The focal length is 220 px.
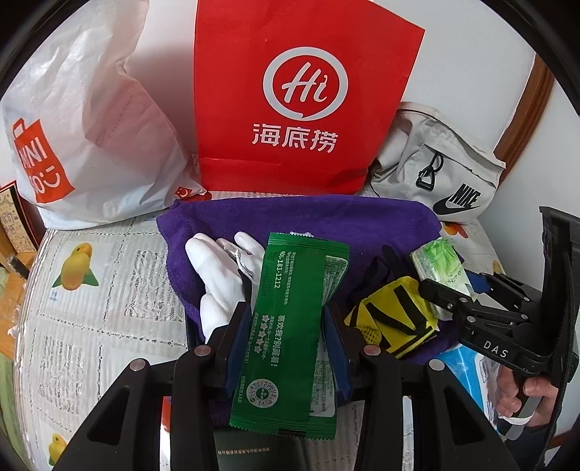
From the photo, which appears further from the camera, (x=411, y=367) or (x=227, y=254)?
(x=227, y=254)

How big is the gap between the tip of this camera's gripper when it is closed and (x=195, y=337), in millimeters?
77

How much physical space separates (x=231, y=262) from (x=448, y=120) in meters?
0.345

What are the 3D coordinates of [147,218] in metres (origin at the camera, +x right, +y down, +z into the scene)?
(-0.173, -0.042, 0.237)

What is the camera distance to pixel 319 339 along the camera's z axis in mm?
109

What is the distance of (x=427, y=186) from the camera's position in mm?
281

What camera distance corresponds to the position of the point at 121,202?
0.620 ft

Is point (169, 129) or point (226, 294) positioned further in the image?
point (169, 129)

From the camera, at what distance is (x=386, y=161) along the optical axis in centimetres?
28.5

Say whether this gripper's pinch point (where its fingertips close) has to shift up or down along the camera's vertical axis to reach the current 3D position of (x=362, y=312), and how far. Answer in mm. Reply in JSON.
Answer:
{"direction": "down", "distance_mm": 22}

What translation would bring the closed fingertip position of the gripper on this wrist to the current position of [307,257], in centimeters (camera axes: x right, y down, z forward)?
(1.3, -3.1, 0.6)

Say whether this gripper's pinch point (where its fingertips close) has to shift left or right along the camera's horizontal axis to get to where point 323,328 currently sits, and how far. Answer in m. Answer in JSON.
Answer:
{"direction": "right", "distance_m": 0.020}

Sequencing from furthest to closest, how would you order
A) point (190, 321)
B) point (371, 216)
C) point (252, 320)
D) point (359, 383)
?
point (371, 216) → point (190, 321) → point (252, 320) → point (359, 383)

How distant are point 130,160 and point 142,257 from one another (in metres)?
0.104

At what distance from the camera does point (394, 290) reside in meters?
0.215

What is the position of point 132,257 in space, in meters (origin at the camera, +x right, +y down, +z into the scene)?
(-0.171, 0.007, 0.204)

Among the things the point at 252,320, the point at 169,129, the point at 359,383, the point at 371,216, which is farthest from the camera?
the point at 371,216

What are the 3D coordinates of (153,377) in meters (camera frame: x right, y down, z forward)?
(-0.050, 0.048, 0.063)

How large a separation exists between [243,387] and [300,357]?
31 millimetres

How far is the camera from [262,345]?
0.104 m

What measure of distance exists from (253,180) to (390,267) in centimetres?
20.5

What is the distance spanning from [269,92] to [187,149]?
13.2cm

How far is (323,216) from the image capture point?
0.875 ft

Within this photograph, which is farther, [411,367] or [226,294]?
[226,294]

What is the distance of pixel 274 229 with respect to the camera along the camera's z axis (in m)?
0.248

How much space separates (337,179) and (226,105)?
0.548 feet

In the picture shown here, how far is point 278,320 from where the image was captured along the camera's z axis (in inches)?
4.44
